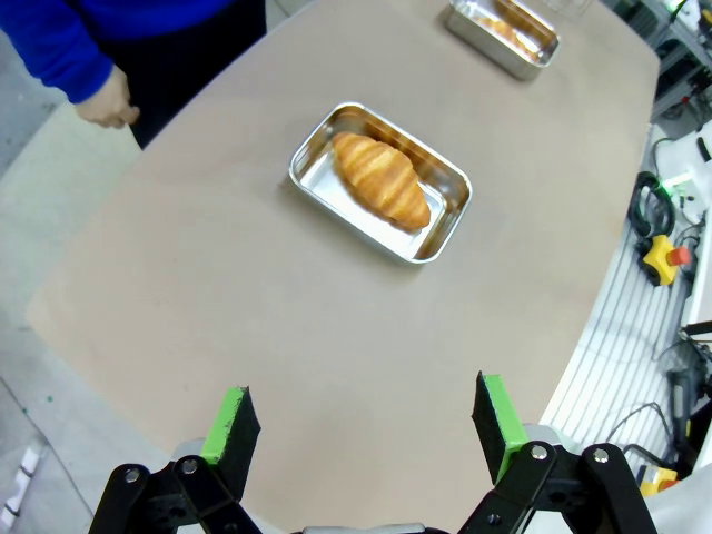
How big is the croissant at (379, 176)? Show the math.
Actual size ≈ 13.9 cm
Edge pixels: (333, 142), (429, 213)
Size in the image = √((429 - 333)² + (213 - 142)²) = 119 px
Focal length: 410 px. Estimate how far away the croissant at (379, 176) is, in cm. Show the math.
Depth = focal length · actual size / size in the image = 410 · 13.9 / 119 = 47.9 cm
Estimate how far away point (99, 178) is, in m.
1.311
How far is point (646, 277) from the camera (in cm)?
70.1
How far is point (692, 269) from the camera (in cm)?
72.3
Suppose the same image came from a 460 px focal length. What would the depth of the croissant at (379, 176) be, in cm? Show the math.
Depth = focal length · actual size / size in the image = 460 · 13.9 / 119 = 53.7 cm
